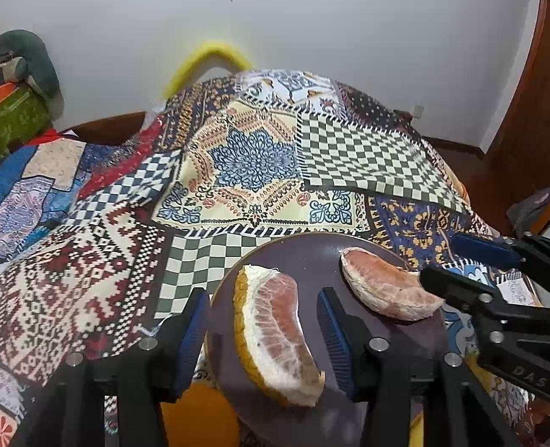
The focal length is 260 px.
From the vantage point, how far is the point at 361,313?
0.668 feet

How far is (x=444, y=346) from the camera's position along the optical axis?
16.1cm

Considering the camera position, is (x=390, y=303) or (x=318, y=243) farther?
(x=318, y=243)

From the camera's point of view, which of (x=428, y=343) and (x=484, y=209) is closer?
(x=428, y=343)

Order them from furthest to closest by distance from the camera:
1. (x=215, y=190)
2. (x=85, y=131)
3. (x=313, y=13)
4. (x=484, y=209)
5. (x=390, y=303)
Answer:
1. (x=484, y=209)
2. (x=313, y=13)
3. (x=85, y=131)
4. (x=215, y=190)
5. (x=390, y=303)

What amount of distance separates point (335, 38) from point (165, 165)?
3.889 feet

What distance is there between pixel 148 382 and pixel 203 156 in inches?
11.50

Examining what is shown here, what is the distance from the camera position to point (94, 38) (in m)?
0.79

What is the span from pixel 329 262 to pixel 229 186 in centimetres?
15.2

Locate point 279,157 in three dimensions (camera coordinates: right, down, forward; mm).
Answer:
(6, -92, 356)

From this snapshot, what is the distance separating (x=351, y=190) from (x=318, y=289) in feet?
0.44

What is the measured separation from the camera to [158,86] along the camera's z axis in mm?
1093

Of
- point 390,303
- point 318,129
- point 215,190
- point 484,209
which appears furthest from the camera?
point 484,209

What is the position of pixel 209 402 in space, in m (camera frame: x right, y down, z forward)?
(-0.034, 0.096, 0.113)

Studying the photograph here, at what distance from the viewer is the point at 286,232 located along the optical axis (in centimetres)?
27.2

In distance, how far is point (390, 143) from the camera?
15.95 inches

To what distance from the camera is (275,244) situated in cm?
23.9

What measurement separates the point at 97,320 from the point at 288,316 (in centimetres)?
15.0

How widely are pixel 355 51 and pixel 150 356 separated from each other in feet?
4.80

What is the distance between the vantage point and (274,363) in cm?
15.0

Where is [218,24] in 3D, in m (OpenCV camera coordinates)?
(-0.247, -0.905, 0.920)

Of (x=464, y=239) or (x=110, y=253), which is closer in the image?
(x=464, y=239)

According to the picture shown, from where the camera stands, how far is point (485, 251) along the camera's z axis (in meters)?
0.14
